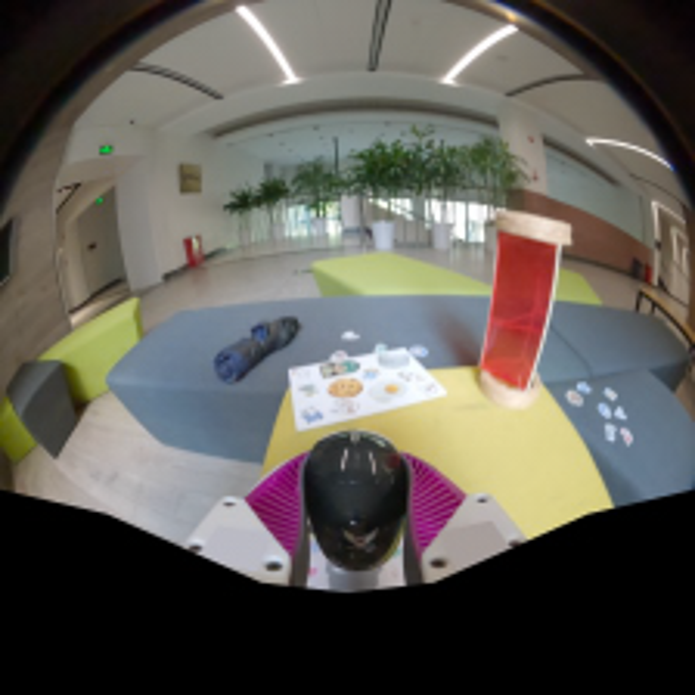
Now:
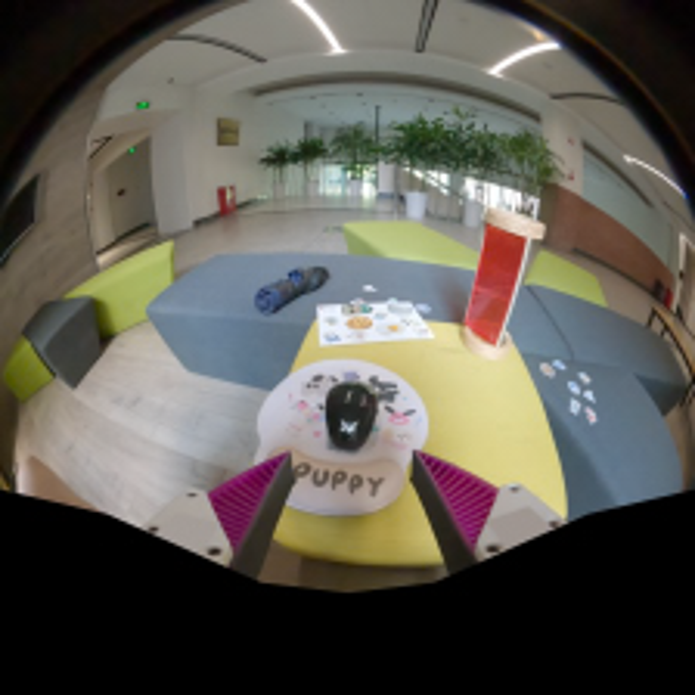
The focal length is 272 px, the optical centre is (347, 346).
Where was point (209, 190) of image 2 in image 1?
[176, 241]
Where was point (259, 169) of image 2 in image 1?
[223, 215]
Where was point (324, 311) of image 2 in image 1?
[298, 376]
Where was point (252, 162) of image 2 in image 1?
[217, 209]
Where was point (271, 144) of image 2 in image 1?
[233, 188]
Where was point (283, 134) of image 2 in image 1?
[245, 178]
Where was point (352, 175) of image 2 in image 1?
[316, 213]
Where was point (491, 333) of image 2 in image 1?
[519, 374]
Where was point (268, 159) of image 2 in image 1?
[231, 205]
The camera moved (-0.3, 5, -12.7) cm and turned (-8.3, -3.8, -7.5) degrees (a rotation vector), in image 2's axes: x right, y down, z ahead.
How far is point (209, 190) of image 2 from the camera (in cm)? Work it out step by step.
Match in image 1: (176, 241)
Lens distortion: too large to triangulate
Depth by eye ≈ 397.8 cm
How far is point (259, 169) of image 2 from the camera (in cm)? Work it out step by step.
Match in image 1: (223, 215)
Lens distortion: too large to triangulate
Depth by eye ≈ 509.5 cm
